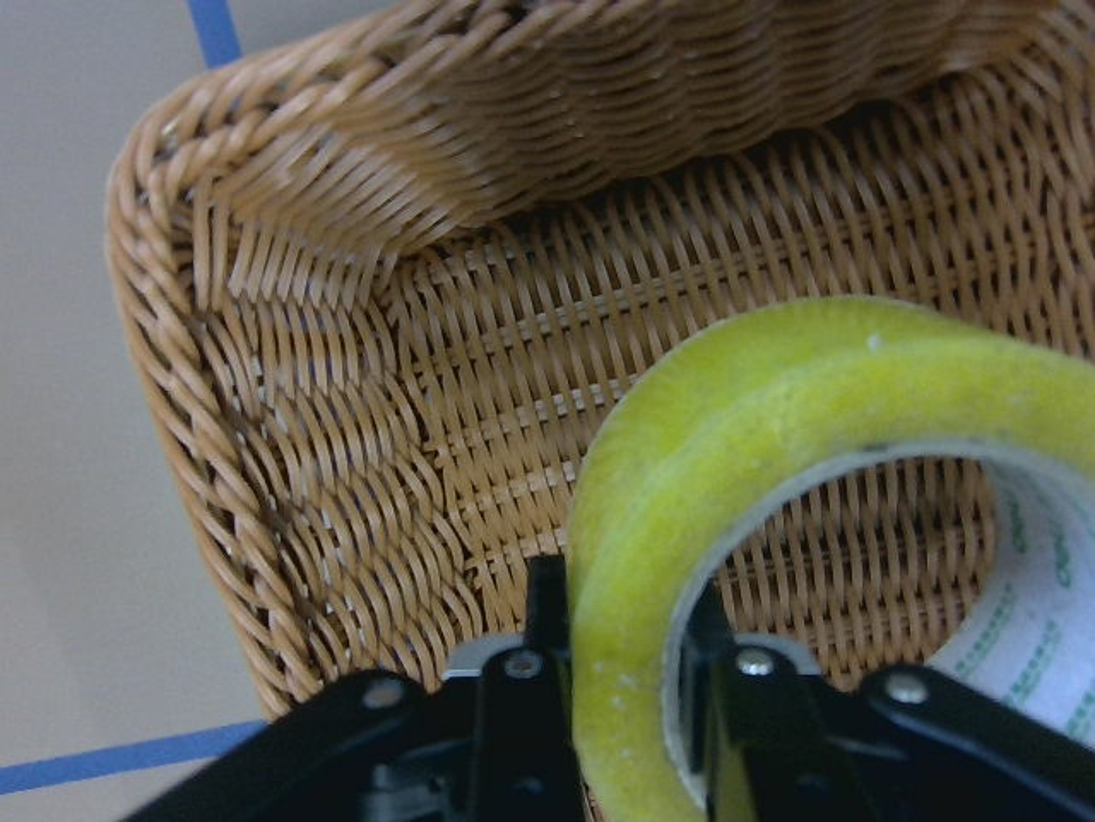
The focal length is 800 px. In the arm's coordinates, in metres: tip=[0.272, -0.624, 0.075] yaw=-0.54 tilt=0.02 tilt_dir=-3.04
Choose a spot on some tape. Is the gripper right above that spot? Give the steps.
Tape: pixel (796, 394)
Where the gripper would land: (619, 602)
Offset right in the picture ~ 0.023 m
Offset up in the picture ~ 0.050 m
Picture right, in the arm's axes = (cos(yaw), sin(yaw)) = (cos(-0.54), sin(-0.54)) = (0.858, -0.514)
Picture up, in the arm's axes = (-sin(yaw), cos(yaw)) = (0.514, 0.858)
Move = offset right * picture right + offset up * picture up = 0.023 * (0.858, -0.514) + 0.050 * (0.514, 0.858) = (0.045, 0.031) m
Goal = tip + move = (0.272, -0.624) + (0.045, 0.031) = (0.317, -0.593) m
Length of the move = sqrt(0.045**2 + 0.031**2) = 0.055 m
Lined up (within 0.02 m)? 0.055 >= 0.02, so no
